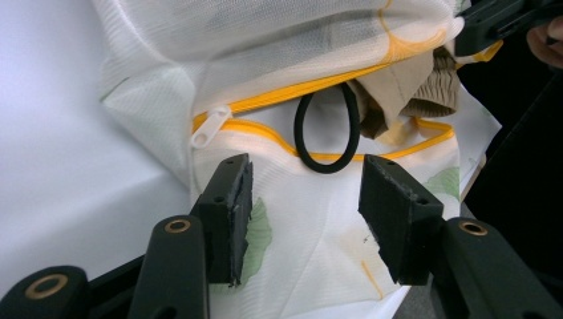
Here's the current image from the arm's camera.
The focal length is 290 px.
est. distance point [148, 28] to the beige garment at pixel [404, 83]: 0.129m
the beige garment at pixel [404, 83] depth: 0.158m
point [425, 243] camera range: 0.073m
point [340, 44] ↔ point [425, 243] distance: 0.086m
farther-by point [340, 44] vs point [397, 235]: 0.044m
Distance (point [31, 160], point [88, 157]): 0.017m
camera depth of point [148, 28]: 0.107m
